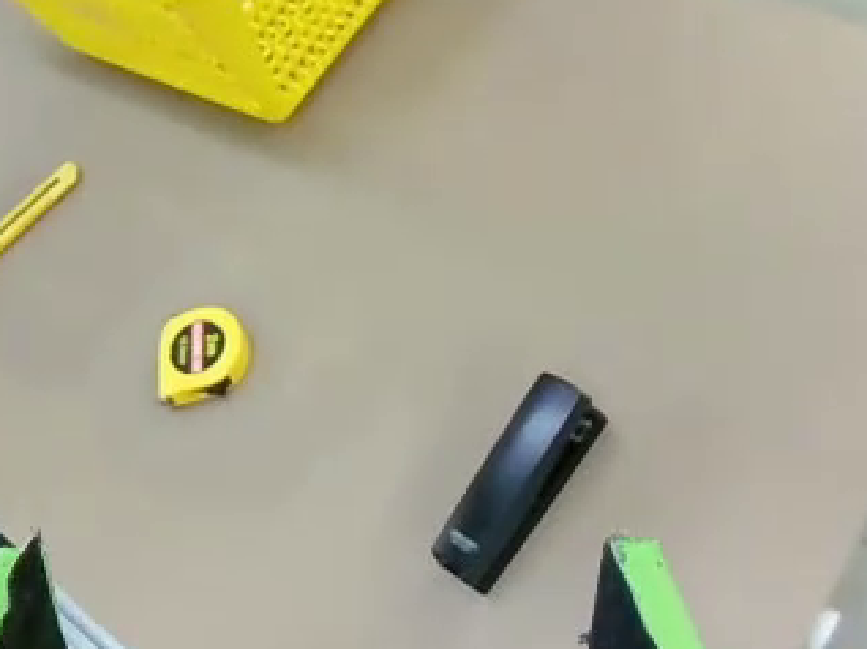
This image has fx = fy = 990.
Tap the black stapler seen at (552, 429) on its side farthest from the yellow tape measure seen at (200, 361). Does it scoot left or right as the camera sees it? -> Left.
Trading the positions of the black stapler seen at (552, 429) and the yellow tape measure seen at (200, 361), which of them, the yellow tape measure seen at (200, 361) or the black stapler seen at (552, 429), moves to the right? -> The yellow tape measure.
